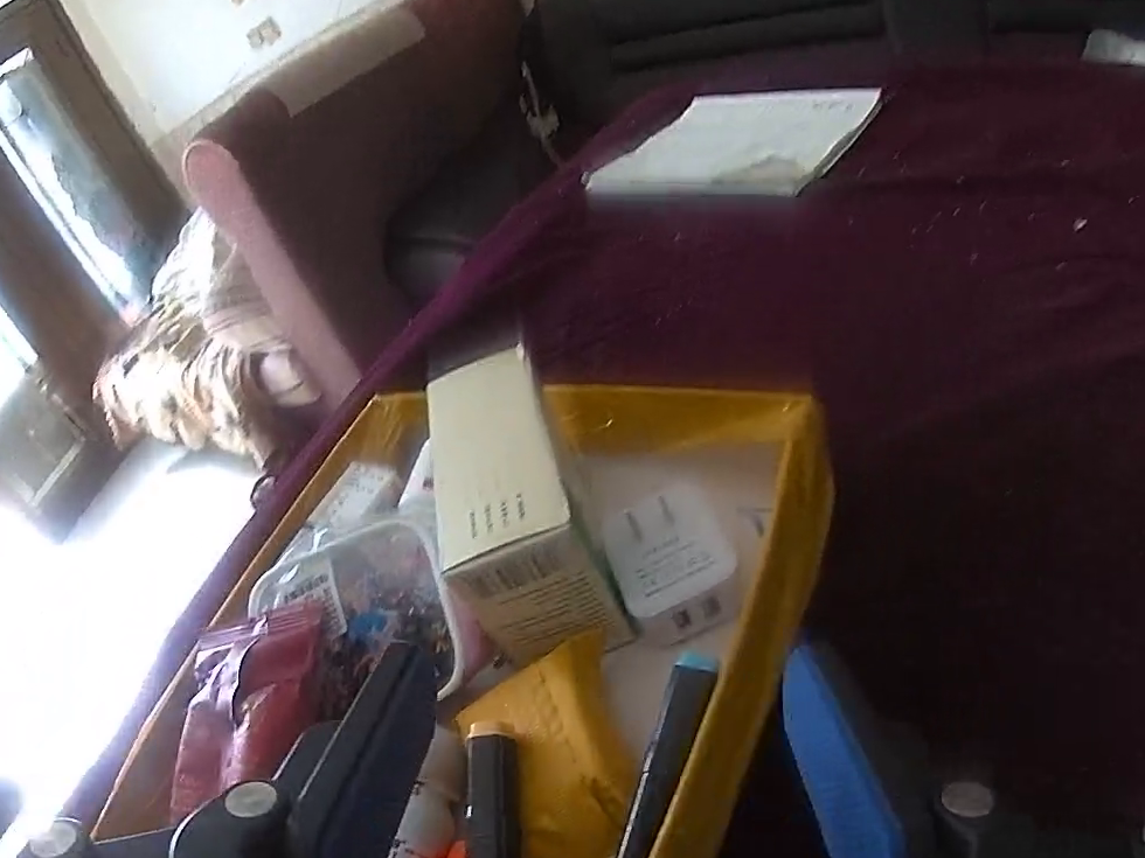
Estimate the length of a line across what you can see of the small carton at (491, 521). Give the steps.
Physical span ≈ 4.3 cm
Endpoints: (438, 541), (574, 492)
Apparent span = √((574 - 438)² + (541 - 492)²) = 145 px
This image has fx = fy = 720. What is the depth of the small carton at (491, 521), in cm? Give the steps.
Depth = focal length · physical span / apparent span = 720 · 4.3 / 145 = 21.4 cm
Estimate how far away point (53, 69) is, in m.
1.970
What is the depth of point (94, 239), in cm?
236.4
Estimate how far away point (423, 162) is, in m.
1.389
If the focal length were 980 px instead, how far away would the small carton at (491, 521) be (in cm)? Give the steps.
Depth = focal length · physical span / apparent span = 980 · 4.3 / 145 = 29.1 cm
